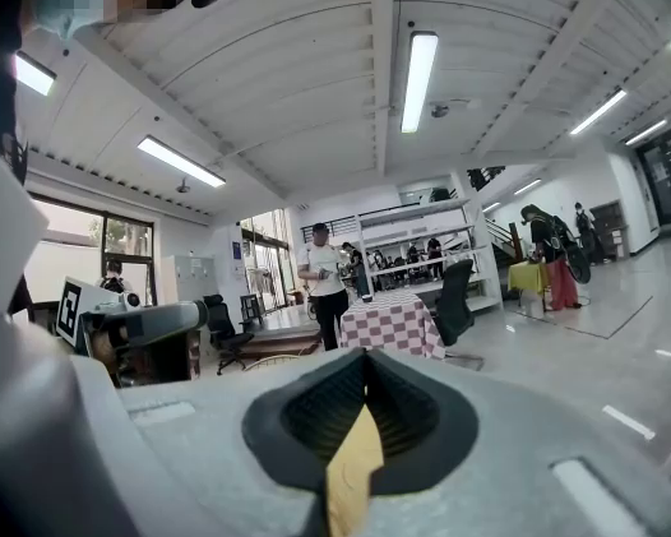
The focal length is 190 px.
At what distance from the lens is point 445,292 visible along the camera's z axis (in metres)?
1.275

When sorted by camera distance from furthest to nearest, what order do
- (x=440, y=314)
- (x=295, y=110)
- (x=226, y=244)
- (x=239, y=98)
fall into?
(x=226, y=244), (x=295, y=110), (x=239, y=98), (x=440, y=314)

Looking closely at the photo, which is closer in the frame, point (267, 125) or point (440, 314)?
point (440, 314)

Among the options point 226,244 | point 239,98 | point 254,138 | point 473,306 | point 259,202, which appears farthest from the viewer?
point 226,244

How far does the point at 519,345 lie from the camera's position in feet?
4.671

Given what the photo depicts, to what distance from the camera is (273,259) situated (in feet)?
20.292

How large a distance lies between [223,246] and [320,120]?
4.157 meters

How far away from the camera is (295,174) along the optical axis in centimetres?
334.8

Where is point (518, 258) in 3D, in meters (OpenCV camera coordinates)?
(5.561, -0.224, 4.358)

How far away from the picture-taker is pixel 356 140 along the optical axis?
2587mm

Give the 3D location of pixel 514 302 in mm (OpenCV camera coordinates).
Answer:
(3062, 662, 2491)

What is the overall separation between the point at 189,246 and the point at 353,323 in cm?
417.8

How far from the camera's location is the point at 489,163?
2.842 m

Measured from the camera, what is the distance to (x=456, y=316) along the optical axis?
4.544 feet

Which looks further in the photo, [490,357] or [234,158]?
[234,158]

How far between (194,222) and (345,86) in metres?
4.220

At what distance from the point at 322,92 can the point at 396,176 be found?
7.313ft

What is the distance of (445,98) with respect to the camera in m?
1.687

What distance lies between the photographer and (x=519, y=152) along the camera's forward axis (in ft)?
8.604

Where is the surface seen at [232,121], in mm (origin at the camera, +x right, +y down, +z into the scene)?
(-1285, -1713, 1834)

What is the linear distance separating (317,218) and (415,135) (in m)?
3.833

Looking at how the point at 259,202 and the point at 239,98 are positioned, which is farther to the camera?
the point at 259,202

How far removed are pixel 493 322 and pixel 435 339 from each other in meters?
1.785
